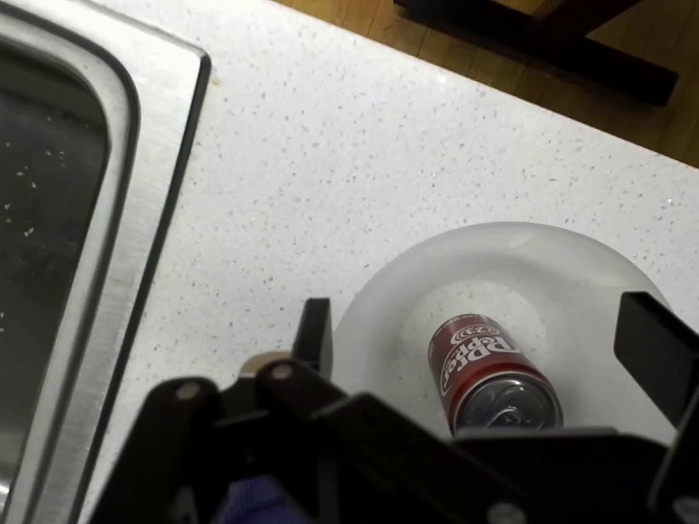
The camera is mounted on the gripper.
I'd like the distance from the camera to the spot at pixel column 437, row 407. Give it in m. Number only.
0.370
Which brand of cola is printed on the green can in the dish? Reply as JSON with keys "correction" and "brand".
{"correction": "The can is dark red, not green.", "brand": "Dr Pepper"}
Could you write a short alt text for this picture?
A robotic gripper hovers over a soda can lying in a round, pale dish beside a sink.
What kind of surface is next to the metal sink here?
It's a white countertop with small grey speckles.
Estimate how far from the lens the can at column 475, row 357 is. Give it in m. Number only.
0.278
